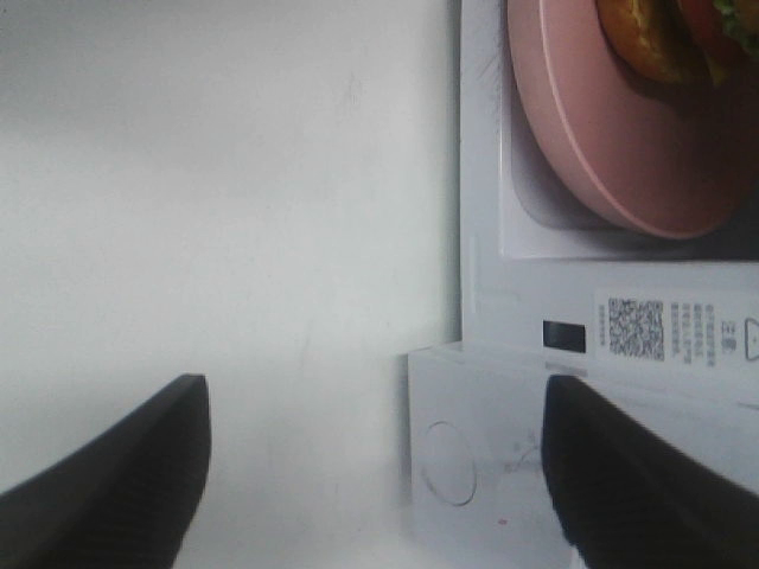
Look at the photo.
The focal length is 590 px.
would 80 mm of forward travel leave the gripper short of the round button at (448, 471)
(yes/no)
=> yes
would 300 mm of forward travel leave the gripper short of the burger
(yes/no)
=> no
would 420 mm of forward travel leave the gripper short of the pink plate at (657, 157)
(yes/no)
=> no
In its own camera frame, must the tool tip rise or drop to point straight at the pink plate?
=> up
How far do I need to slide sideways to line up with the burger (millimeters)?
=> right: 148 mm
